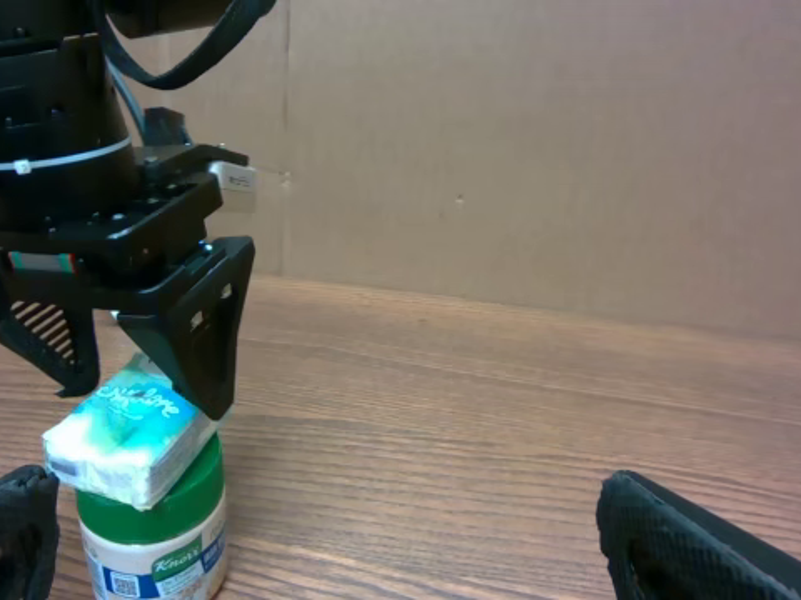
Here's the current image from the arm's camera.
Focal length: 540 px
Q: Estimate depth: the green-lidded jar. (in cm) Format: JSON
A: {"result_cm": 23}
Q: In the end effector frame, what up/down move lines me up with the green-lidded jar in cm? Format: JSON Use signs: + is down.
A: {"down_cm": 12}
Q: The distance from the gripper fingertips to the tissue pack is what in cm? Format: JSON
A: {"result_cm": 15}
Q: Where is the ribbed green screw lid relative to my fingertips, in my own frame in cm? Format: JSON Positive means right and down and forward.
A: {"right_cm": -9, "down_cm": 11, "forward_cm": 9}
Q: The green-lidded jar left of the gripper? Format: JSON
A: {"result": true}
